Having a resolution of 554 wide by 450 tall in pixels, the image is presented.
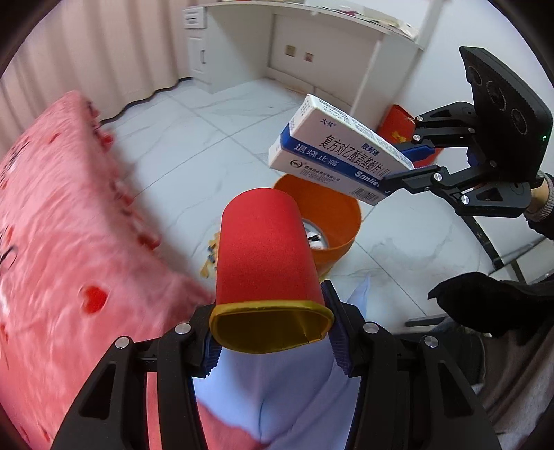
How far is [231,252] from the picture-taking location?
0.089 m

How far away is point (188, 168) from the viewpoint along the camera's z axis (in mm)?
922

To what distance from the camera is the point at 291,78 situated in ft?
4.248

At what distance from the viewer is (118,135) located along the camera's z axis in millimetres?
1009

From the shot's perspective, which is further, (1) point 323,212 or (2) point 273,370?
(1) point 323,212

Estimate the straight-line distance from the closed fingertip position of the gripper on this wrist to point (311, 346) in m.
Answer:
0.086

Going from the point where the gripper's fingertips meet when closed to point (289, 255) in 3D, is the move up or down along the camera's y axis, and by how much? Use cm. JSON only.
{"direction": "up", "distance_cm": 2.8}

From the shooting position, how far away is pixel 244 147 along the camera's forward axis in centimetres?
100.8

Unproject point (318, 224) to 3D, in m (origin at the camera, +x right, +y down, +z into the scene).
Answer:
(0.140, -0.046, 0.685)

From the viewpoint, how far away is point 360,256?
80.6cm

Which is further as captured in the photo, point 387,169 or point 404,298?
point 404,298

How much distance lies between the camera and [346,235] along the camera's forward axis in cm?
56.0

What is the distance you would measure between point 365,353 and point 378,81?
35.34 inches

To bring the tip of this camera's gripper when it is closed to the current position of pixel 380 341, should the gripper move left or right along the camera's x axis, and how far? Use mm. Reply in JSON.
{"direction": "right", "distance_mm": 40}

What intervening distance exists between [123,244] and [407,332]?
952 millimetres

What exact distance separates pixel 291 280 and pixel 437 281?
105.3cm

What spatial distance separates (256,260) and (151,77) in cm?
181.8

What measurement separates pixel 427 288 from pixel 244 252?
1000mm

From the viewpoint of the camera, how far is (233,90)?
126.7 centimetres

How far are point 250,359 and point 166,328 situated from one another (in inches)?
4.92

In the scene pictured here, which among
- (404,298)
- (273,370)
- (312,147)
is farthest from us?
(404,298)

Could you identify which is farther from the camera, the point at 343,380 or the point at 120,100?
the point at 120,100

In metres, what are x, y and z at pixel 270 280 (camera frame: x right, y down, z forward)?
(-0.002, 0.015, 0.075)

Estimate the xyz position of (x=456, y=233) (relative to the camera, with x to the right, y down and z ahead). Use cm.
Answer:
(105.3, -2.8, 90.3)

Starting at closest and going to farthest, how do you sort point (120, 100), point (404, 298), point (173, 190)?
point (404, 298) → point (173, 190) → point (120, 100)

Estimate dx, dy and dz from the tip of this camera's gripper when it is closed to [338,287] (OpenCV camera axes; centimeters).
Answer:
(23.5, 14.6, 61.8)

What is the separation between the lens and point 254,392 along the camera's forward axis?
153 mm
